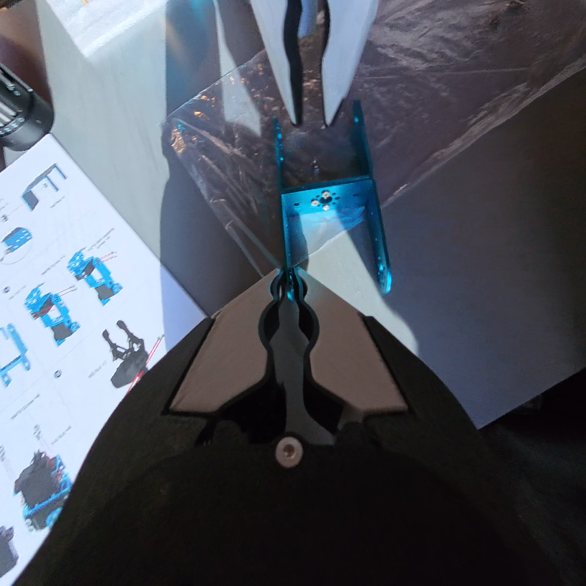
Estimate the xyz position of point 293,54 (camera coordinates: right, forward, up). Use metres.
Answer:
(0.000, 0.133, 0.129)

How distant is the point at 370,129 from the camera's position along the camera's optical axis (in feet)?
0.575

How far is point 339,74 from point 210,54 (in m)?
0.162

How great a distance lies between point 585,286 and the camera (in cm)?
13.3

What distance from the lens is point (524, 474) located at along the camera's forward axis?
0.404ft

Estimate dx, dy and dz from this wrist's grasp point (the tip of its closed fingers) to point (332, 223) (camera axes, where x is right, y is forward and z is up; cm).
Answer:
(2.7, 1.1, 3.2)

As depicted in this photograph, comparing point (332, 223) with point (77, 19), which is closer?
point (332, 223)

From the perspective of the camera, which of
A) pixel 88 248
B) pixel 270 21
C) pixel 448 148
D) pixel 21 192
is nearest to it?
pixel 270 21

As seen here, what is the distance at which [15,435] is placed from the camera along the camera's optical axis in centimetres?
15.9

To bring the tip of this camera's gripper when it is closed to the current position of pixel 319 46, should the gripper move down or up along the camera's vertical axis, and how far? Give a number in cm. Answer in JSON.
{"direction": "up", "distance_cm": 18.5}

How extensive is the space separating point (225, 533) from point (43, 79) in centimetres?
39.9

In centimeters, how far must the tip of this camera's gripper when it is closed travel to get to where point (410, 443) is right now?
11.1

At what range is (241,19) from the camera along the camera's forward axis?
0.220 meters

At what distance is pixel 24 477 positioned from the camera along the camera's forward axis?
0.153 meters

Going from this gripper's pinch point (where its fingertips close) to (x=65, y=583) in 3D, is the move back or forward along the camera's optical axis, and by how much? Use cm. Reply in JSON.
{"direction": "back", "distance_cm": 11.6}

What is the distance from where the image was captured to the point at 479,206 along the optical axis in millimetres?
152

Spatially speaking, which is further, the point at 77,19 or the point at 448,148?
the point at 77,19

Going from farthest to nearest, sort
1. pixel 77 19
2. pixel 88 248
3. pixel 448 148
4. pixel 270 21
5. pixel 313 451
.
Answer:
1. pixel 77 19
2. pixel 88 248
3. pixel 448 148
4. pixel 270 21
5. pixel 313 451

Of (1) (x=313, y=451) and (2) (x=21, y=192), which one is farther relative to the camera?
(2) (x=21, y=192)

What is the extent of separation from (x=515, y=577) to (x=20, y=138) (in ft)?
1.217

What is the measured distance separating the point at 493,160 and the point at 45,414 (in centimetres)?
33.3

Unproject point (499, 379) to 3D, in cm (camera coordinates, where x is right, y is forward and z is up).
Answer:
(10.9, 13.0, -4.6)

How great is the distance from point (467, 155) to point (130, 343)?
25.6cm

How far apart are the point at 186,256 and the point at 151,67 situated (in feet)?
0.634

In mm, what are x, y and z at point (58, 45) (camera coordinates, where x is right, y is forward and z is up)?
(-239, 251, 253)

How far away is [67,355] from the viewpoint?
170mm

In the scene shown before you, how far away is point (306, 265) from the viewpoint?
16.1cm
